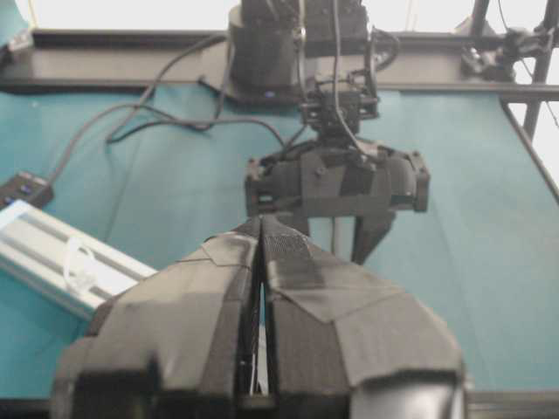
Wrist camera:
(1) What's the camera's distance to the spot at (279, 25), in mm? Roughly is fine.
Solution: About 714 millimeters
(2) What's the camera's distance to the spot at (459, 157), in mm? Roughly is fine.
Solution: About 663 millimeters
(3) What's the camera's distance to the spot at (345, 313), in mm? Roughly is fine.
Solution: About 79 millimeters
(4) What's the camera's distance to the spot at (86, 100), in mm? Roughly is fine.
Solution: About 752 millimeters
